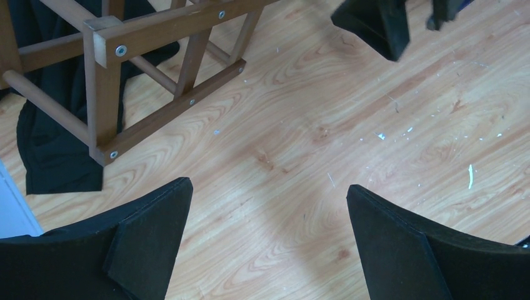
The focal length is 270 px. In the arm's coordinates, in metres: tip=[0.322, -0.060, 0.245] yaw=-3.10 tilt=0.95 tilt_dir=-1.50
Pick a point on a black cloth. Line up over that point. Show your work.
Black cloth: at (57, 157)
Where the gripper would land: (276, 179)
Error right in the picture ≈ -0.293 m
Error up in the picture ≈ 0.024 m
Picture right, in the arm's axes = (cos(yaw), sin(yaw)) = (cos(-3.10), sin(-3.10)) = (-0.999, -0.042)
Picture up, in the arm's axes = (-sin(yaw), cos(yaw)) = (0.042, -0.999)
Move = error right · picture right + error up · picture up = -0.293 · (-0.999, -0.042) + 0.024 · (0.042, -0.999) = (0.294, -0.012) m
New position = tip + move = (0.322, -0.060) + (0.294, -0.012) = (0.616, -0.072) m
Distance to move = √(0.294² + (-0.012)²) = 0.294 m
Lined up before moving (within 0.02 m)? 0.294 ≥ 0.02, so no
